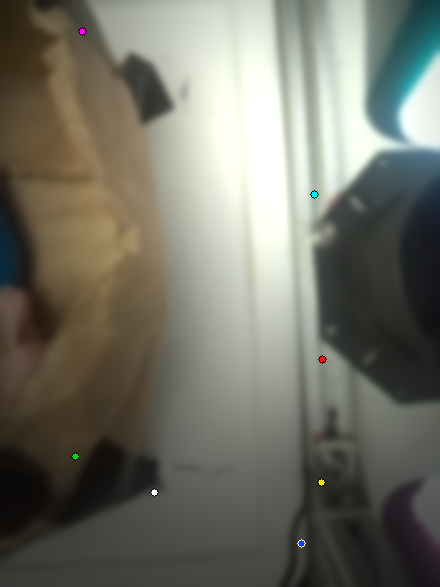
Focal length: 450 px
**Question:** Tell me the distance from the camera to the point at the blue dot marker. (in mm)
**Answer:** 290

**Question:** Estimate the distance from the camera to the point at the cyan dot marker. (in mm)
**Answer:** 284

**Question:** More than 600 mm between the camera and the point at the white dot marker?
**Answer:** no

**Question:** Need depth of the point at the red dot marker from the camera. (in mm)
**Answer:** 287

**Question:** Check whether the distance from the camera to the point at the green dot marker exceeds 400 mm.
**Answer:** no

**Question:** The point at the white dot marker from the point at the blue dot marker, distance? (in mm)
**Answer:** 108

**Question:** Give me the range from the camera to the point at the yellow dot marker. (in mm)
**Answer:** 279

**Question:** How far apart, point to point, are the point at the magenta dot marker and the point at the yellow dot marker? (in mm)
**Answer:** 275

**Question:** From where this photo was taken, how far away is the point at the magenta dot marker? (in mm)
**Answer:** 171

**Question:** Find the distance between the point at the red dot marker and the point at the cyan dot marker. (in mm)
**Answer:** 107

